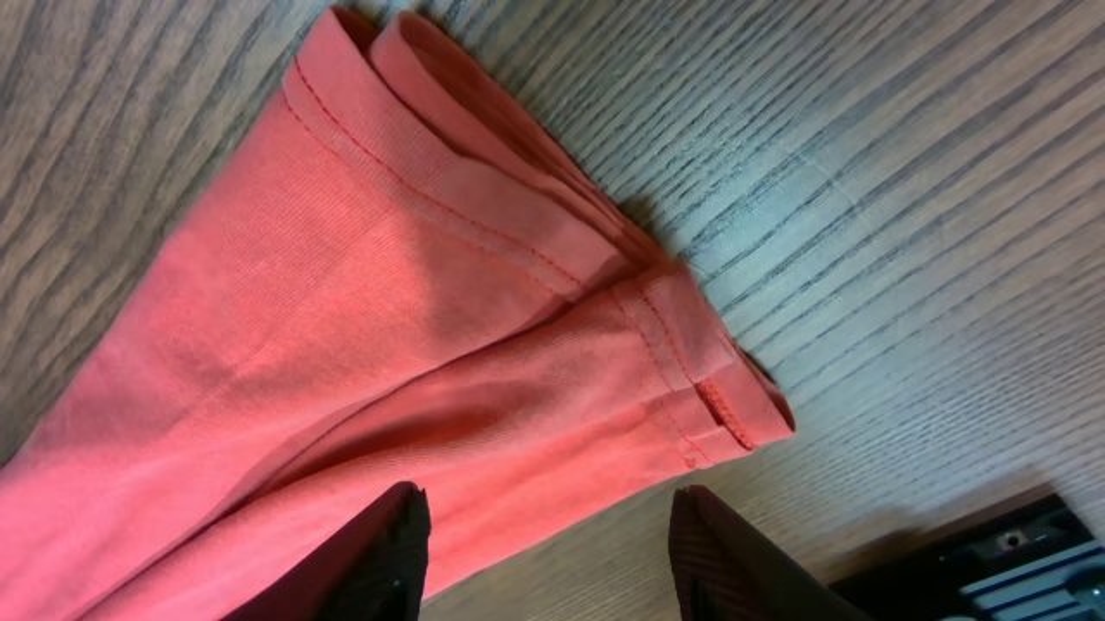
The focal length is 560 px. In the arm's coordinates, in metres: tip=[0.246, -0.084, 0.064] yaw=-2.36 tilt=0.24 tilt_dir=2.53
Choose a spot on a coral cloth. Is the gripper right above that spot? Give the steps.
Coral cloth: pixel (408, 318)
Going straight down, the gripper lands at: (538, 292)
Offset right in the picture: about -0.033 m
Offset up in the picture: about -0.006 m
Picture right, in the arm's axes = (cos(yaw), sin(yaw)) = (cos(-2.36), sin(-2.36)) = (-0.710, -0.704)
Picture up, in the arm's axes = (-sin(yaw), cos(yaw)) = (0.704, -0.710)
Move = offset right * picture right + offset up * picture up = -0.033 * (-0.710, -0.704) + (-0.006) * (0.704, -0.710) = (0.019, 0.027) m
Target = tip + move = (0.246, -0.084) + (0.019, 0.027) = (0.265, -0.057) m
Distance to move = sqrt(0.019^2 + 0.027^2) = 0.033 m
Lined up (within 0.02 m)? 0.033 >= 0.02, so no
